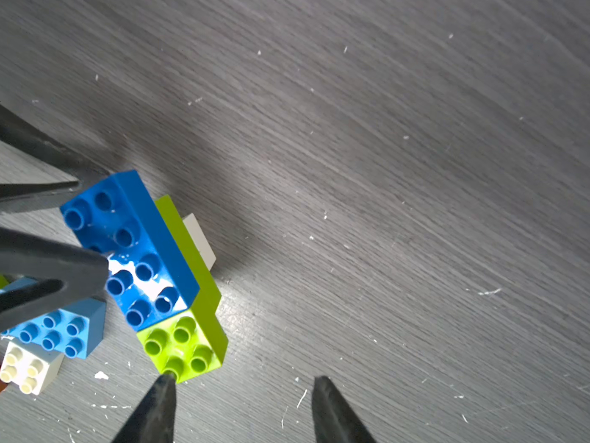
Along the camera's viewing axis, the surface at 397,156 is 0.165 metres out.
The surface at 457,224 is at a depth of 0.174 metres.
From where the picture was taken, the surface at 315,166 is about 0.165 metres away.
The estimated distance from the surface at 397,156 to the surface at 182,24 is 0.133 metres.
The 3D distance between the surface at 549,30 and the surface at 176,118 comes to 0.189 metres.
